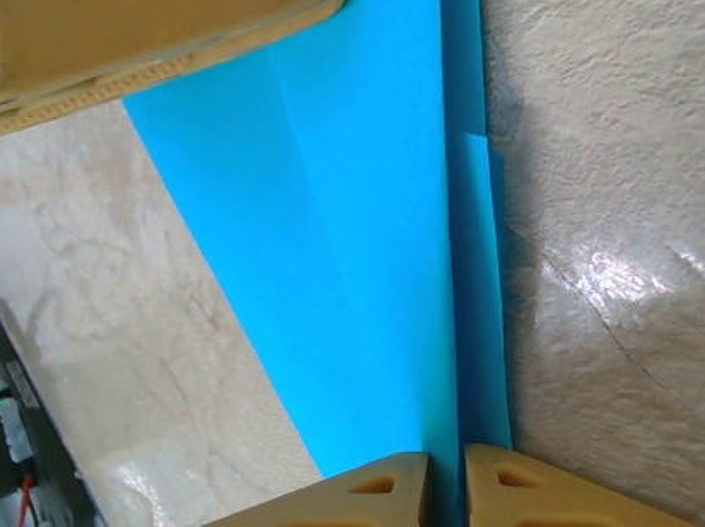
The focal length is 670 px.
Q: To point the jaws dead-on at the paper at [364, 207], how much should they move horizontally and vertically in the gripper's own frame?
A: To point right at the paper at [364, 207], I need to shift 0.5 inches left and 1.3 inches up.
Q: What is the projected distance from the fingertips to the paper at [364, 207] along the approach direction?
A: The axial distance from the jaws to the paper at [364, 207] is 0.7 inches.
